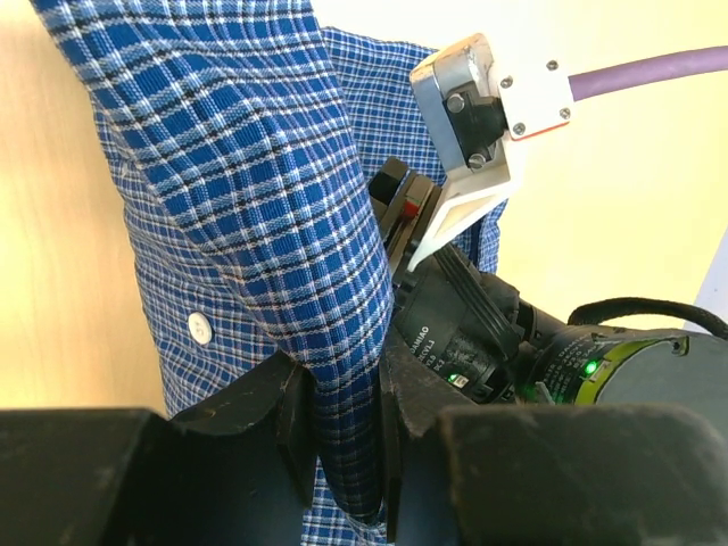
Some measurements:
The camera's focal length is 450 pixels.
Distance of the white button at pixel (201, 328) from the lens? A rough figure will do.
18 centimetres

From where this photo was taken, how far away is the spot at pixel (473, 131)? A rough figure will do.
15 centimetres

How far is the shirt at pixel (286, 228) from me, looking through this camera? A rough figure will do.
9 centimetres

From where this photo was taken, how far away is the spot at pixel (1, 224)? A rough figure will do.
20 centimetres

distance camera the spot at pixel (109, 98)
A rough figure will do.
8 centimetres

